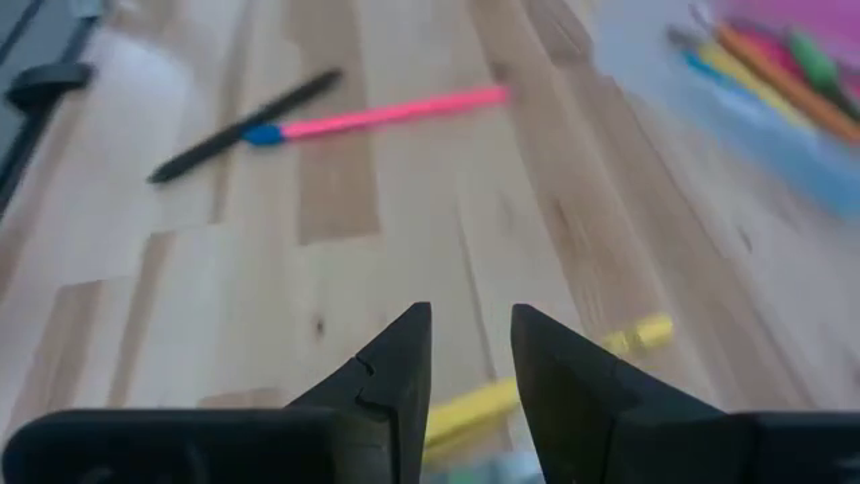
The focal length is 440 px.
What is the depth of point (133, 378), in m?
0.20
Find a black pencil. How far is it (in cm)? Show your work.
Position in the image: (183, 162)
Opposite edges: (149, 182), (340, 73)
Apparent span = √((340 − 149)² + (182 − 73)²) = 220 px
Actual span ≈ 14.4 cm
Depth = focal length × actual span ÷ apparent span = 440 × 14.4 ÷ 220 = 28.8 cm
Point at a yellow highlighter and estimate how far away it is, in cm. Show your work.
Position in the image: (715, 54)
Opposite edges: (700, 44), (811, 124)
Apparent span = √((811 − 700)² + (124 − 44)²) = 137 px
Actual span ≈ 8.5 cm
Depth = focal length × actual span ÷ apparent span = 440 × 8.5 ÷ 137 = 27.3 cm
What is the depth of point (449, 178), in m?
0.26
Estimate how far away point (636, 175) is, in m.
0.24
